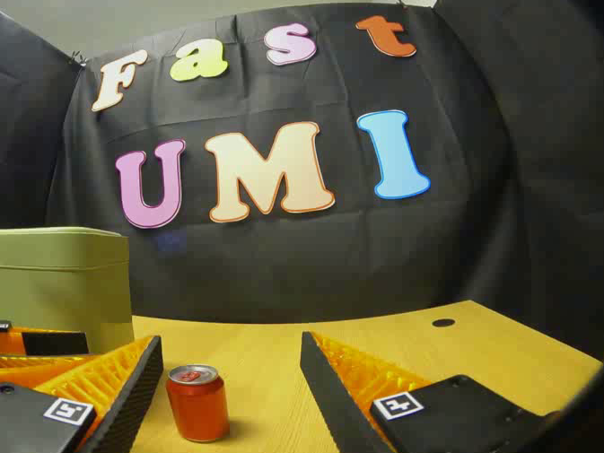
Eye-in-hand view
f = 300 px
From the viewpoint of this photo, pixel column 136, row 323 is 74 centimetres away.
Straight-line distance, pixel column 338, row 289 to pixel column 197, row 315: 44 centimetres.
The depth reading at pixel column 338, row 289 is 79 centimetres.
